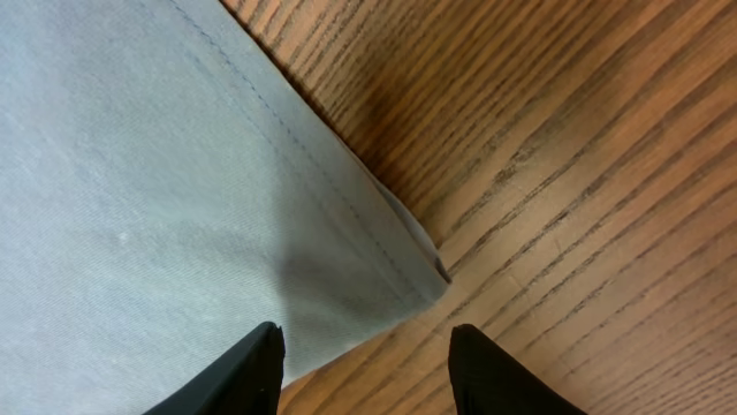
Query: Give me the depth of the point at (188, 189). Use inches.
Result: 4.6
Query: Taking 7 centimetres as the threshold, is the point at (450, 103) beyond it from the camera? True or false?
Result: True.
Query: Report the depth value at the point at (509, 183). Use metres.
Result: 0.111
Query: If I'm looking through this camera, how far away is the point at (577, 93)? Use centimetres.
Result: 10.0
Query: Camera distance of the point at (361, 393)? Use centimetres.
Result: 14.6
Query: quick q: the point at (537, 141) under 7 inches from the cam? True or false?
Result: True.
